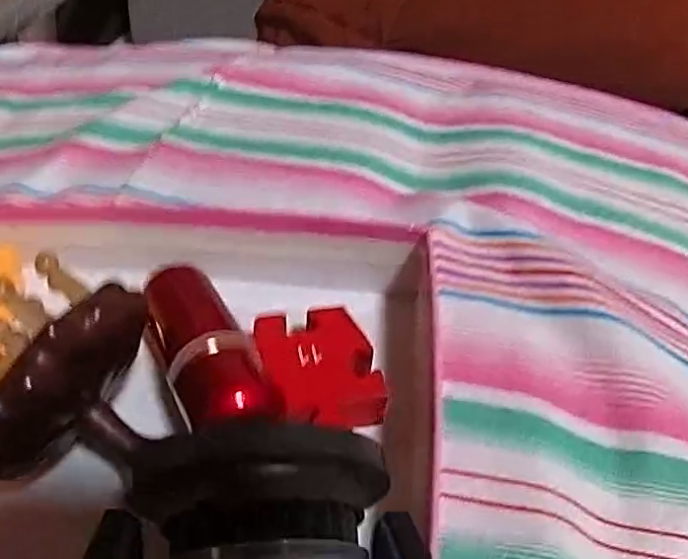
> Depth ordering question: the spot at <38, 89> in front of the spot at <161, 374> relative to the camera?
A. Yes
B. No
B
> How far does the spot at <48, 24> lie from the point of view of this shot?
A. 0.351 m
B. 0.209 m
C. 0.590 m
D. 0.993 m
D
> Please report the distance between the lens and the spot at <87, 25>.
A. 0.938 m
B. 1.437 m
A
> For my depth test, please say which of the spot at <25, 0> and the spot at <420, 318> is the farther object.
A. the spot at <420, 318>
B. the spot at <25, 0>
B
> If I drew a straight line from the spot at <420, 318> to the spot at <48, 24>, how long would it be?
A. 5.279 m
B. 1.116 m
C. 2.427 m
B
